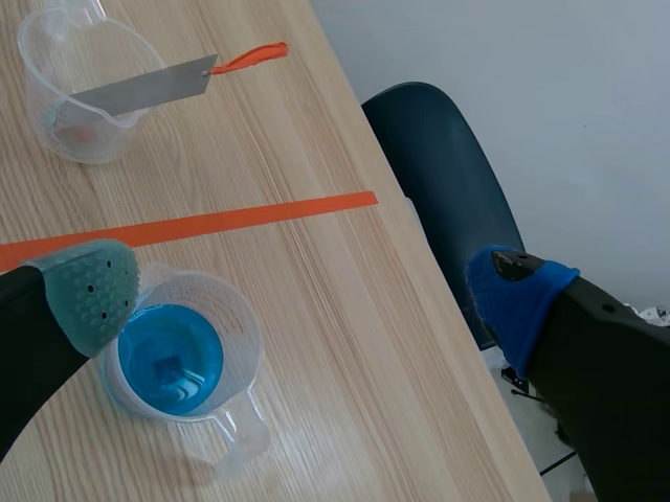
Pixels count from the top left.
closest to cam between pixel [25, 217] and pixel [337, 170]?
Pixel [25, 217]
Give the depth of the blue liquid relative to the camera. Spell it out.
Thirty-one centimetres
